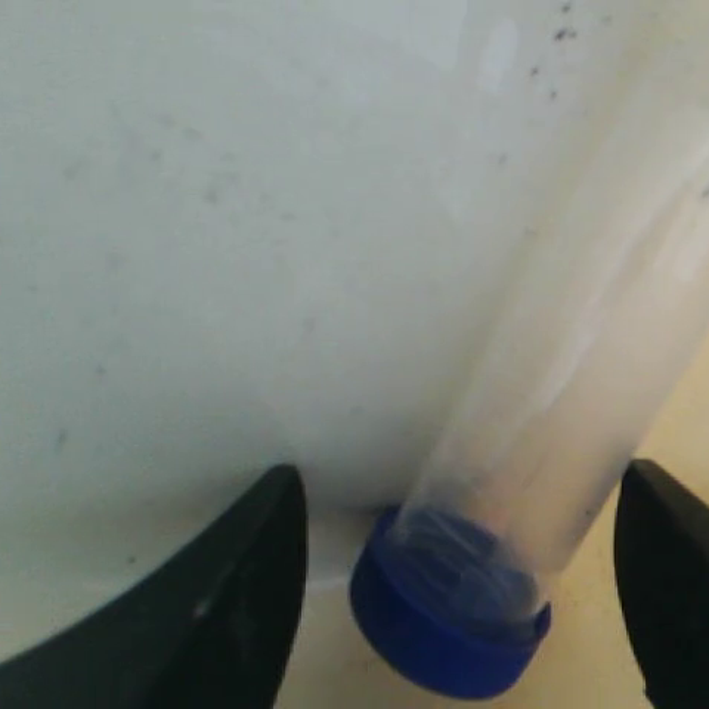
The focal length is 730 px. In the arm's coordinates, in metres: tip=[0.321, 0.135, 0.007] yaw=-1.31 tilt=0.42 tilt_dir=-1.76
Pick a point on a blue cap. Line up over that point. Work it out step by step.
Blue cap: pixel (440, 628)
Spot straight below the gripper: (456, 516)
Gap right in the image: about -0.008 m
Gap up in the image: about -0.004 m
Image right, in the arm's axes = (cos(yaw), sin(yaw)) = (cos(-1.31), sin(-1.31)) = (0.258, -0.966)
Image up, in the arm's axes = (-sin(yaw), cos(yaw)) = (0.966, 0.258)
Move = gap right * image right + gap up * image up = -0.008 * (0.258, -0.966) + (-0.004) * (0.966, 0.258) = (-0.006, 0.007) m
New position = tip + move = (0.321, 0.135) + (-0.006, 0.007) = (0.315, 0.142) m
Length of the move = sqrt((-0.006)^2 + 0.007^2) = 0.009 m
Lined up before moving (within 0.02 m)? 0.009 < 0.02, so yes
